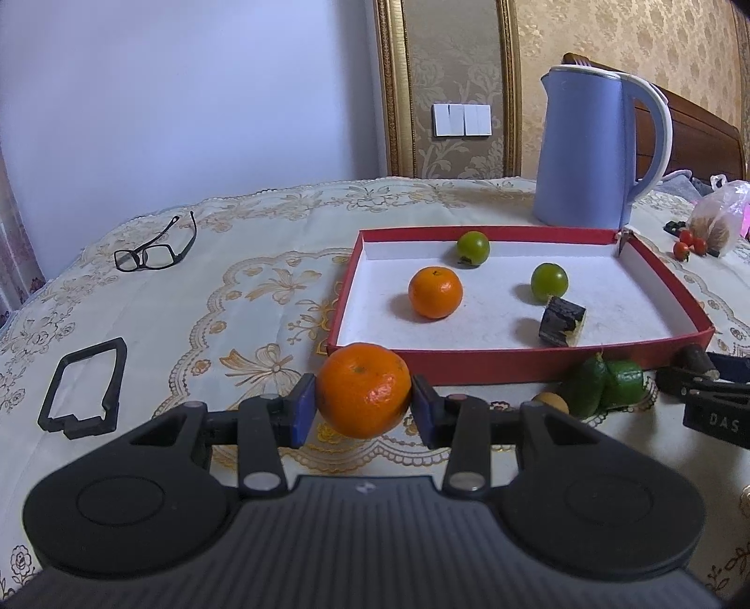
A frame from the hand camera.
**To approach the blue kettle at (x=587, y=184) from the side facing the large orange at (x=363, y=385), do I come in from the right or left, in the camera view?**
left

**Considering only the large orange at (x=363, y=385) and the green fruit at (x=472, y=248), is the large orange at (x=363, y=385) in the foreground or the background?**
the foreground

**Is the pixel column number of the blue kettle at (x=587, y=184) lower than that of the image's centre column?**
no

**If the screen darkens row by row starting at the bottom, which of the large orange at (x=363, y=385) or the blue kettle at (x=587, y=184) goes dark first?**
the large orange

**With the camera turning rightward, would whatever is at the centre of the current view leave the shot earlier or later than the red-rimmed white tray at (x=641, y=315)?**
earlier

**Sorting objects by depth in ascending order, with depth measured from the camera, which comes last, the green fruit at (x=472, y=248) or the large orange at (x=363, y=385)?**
the green fruit

